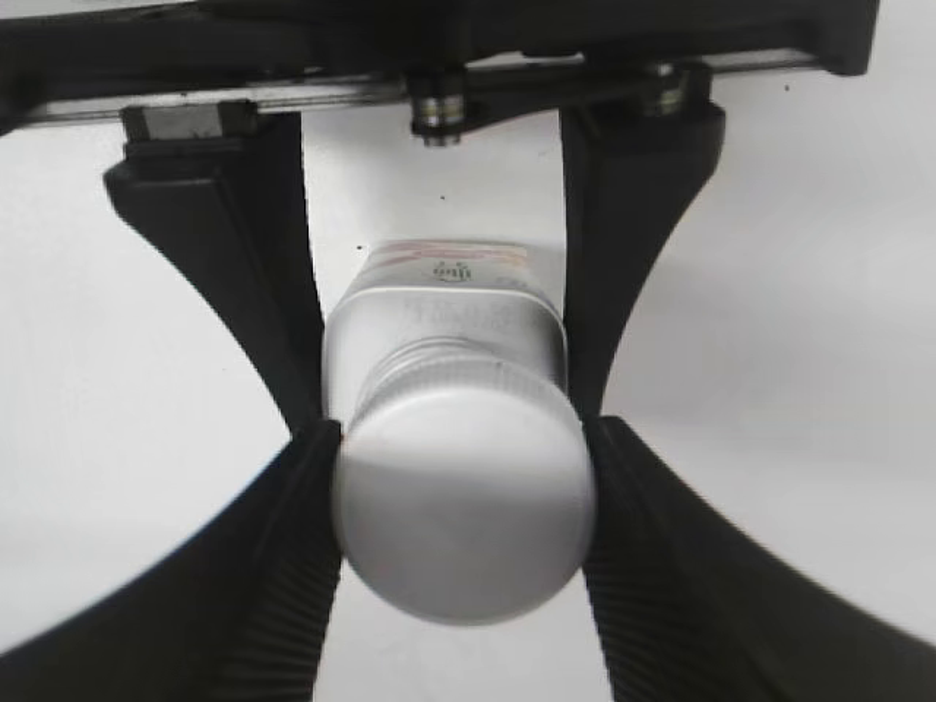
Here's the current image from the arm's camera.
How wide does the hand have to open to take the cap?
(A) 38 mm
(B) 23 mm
A
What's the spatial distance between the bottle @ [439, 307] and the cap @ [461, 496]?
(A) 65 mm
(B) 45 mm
A
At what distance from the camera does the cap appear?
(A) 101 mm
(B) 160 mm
A
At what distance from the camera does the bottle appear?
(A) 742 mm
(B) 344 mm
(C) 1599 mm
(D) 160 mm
D
